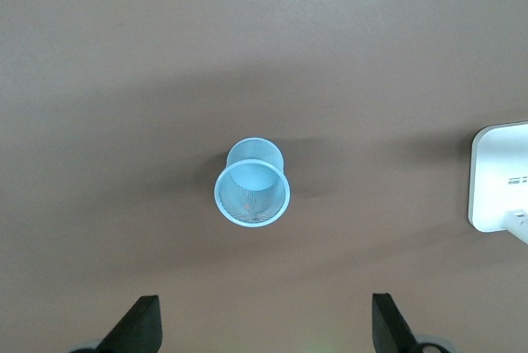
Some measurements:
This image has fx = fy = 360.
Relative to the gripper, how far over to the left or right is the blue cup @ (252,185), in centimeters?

left 4.1 cm

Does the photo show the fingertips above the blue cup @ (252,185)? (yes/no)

no

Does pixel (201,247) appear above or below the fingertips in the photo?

above

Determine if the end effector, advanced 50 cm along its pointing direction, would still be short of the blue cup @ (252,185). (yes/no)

no

